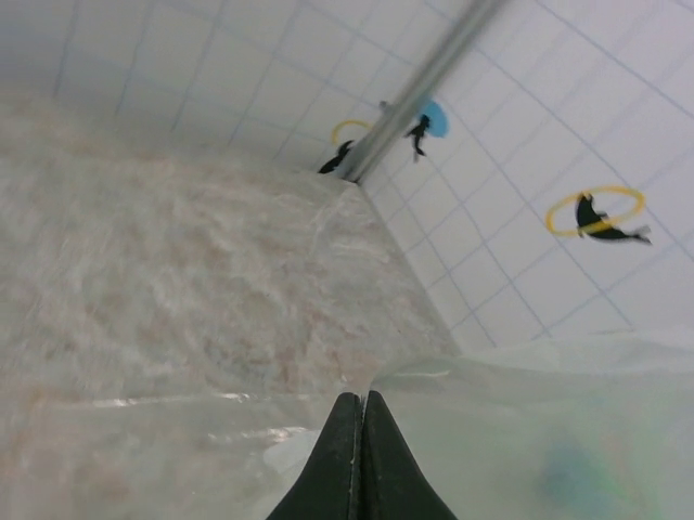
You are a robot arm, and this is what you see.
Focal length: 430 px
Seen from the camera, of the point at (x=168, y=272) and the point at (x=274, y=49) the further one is the point at (x=274, y=49).
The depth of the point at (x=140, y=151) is 0.47m.
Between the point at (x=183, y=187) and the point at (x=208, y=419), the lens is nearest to the point at (x=208, y=419).
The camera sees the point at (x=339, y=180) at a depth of 0.72m.
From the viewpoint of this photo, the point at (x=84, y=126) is 0.44m away.
